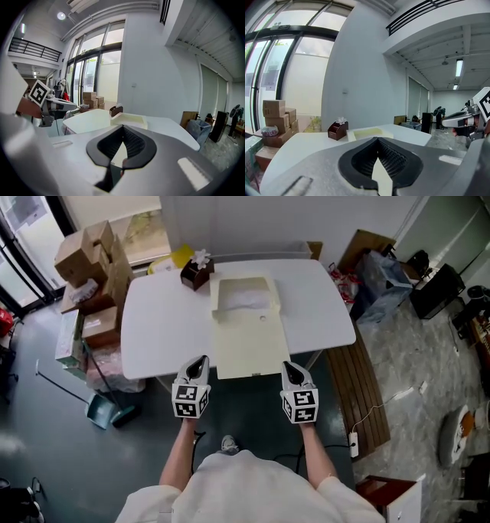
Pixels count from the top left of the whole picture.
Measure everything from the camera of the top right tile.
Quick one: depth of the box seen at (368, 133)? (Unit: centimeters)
About 58.9 cm.

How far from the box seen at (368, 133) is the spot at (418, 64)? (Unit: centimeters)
About 298.3 cm.

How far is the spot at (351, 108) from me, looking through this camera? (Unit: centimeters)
About 124.1 cm.

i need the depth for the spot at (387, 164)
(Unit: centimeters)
About 6.6 cm.

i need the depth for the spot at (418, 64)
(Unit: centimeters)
About 215.7 cm.

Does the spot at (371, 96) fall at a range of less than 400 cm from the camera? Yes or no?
Yes.

